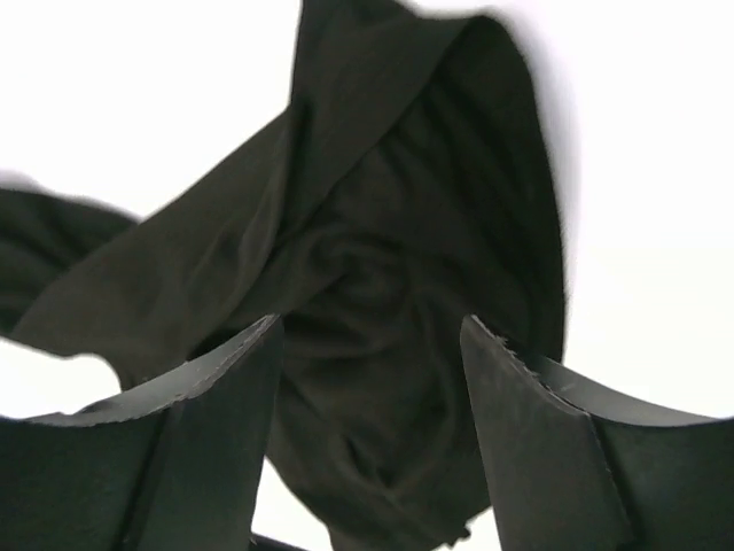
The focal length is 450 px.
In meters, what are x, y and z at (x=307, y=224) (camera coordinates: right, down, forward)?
(-0.033, -0.028, 0.233)

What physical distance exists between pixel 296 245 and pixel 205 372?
140 mm

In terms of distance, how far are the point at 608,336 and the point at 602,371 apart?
16 mm

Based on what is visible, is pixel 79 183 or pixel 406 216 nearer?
pixel 406 216

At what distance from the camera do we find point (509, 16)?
16.9cm

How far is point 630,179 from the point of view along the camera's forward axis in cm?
16.8

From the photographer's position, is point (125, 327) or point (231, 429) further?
point (125, 327)

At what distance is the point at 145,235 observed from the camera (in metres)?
0.271

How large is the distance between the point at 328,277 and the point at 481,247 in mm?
79

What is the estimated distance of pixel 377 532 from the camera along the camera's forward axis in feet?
0.884

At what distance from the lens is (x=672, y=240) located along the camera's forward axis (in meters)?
0.168

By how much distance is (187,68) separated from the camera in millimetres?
231

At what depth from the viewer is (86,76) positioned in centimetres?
25.9

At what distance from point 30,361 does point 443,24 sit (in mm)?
402

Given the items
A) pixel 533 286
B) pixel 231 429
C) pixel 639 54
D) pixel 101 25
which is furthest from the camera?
pixel 101 25

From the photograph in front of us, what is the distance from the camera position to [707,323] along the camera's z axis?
170mm

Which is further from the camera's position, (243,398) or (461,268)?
(461,268)

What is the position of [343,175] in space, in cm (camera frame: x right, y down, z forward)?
(-1.4, -5.1, 22.0)

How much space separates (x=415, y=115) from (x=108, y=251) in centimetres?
21.0

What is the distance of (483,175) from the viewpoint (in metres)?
0.196

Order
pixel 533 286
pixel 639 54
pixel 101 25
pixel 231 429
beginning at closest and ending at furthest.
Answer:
pixel 231 429
pixel 639 54
pixel 533 286
pixel 101 25

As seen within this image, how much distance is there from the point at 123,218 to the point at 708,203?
302 millimetres

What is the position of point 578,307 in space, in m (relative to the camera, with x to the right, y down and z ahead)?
(0.087, 0.012, 0.188)
